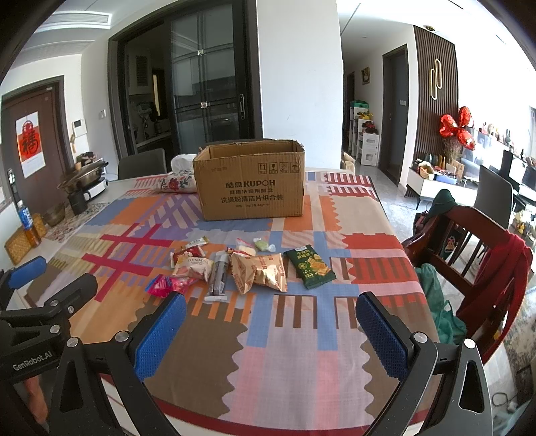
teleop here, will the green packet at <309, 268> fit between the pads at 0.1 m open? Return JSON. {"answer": true}
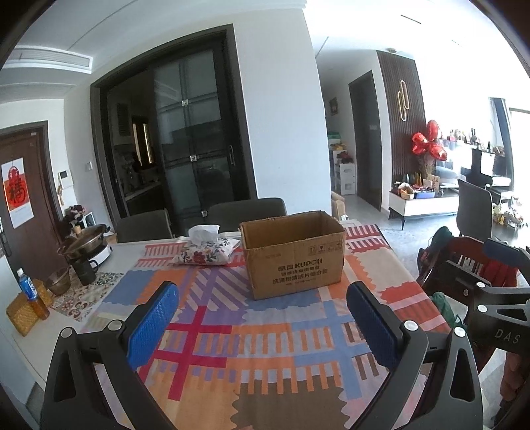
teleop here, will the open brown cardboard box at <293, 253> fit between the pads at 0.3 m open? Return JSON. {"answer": true}
